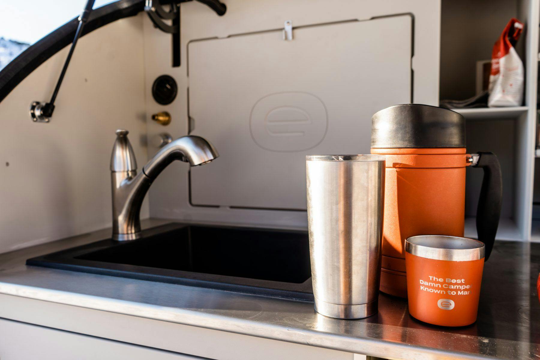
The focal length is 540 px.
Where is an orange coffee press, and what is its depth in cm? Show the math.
Location: (427, 183)
Edge pixels: (405, 296), (429, 107)
Apparent size = √((429 - 405)² + (296 - 107)²) = 191 px
Physical size ≈ 23.0 cm
Distance from the camera = focal length · physical size / apparent size = 540 · 23.0 / 191 = 65.0 cm
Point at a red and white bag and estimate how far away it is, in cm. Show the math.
Location: (507, 68)
Edge pixels: (504, 105), (512, 18)
Apparent size = √((512 - 504)² + (105 - 18)²) = 87 px
Physical size ≈ 15.8 cm
Distance from the camera = focal length · physical size / apparent size = 540 · 15.8 / 87 = 98.1 cm
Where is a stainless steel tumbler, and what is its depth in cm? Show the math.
Location: (346, 232)
Edge pixels: (344, 155), (346, 318)
Apparent size = √((346 - 344)² + (318 - 155)²) = 163 px
Physical size ≈ 18.0 cm
Distance from the camera = focal length · physical size / apparent size = 540 · 18.0 / 163 = 59.6 cm
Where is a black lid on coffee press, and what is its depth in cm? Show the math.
Location: (417, 127)
Edge pixels: (372, 126), (464, 128)
Apparent size = √((464 - 372)² + (128 - 126)²) = 92 px
Physical size ≈ 10.9 cm
Distance from the camera = focal length · physical size / apparent size = 540 · 10.9 / 92 = 64.0 cm
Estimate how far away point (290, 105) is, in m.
1.13
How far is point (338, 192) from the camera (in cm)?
58.0
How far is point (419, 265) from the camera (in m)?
0.58
